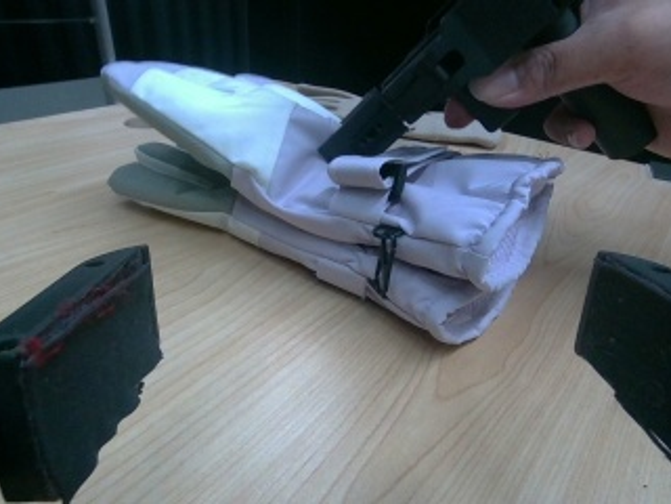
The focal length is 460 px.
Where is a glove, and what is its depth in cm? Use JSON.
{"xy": [462, 215], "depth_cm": 17.0}
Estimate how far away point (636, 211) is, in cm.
32.3
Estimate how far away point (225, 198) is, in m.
0.260
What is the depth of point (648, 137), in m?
0.202
